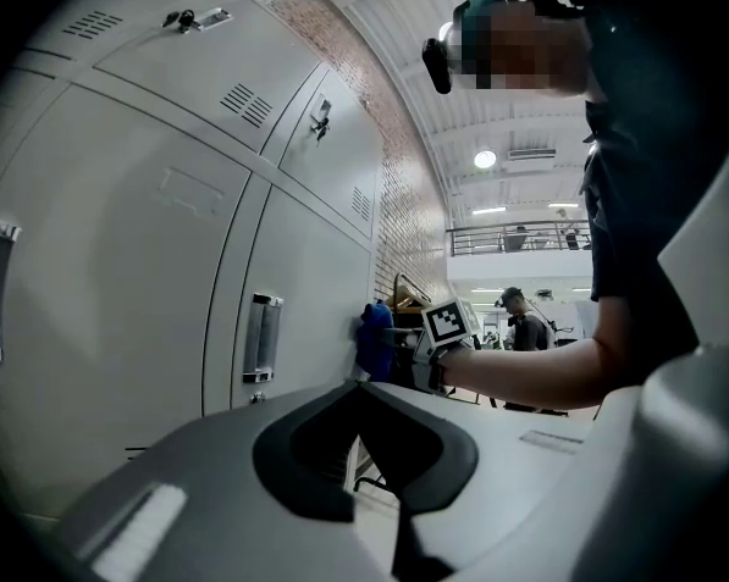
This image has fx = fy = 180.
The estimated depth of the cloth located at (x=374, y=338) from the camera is fifteen inches.
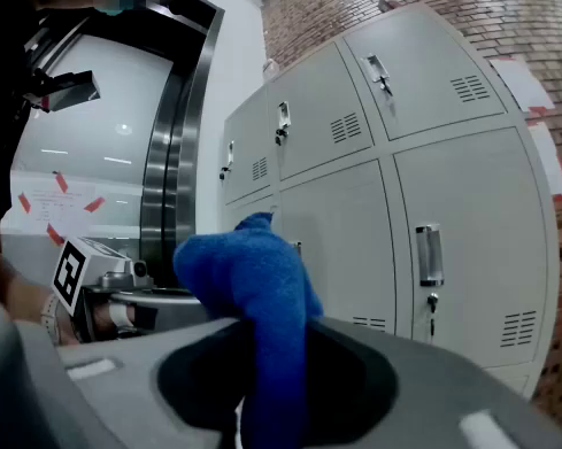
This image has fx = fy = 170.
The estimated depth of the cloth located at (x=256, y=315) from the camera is three inches.
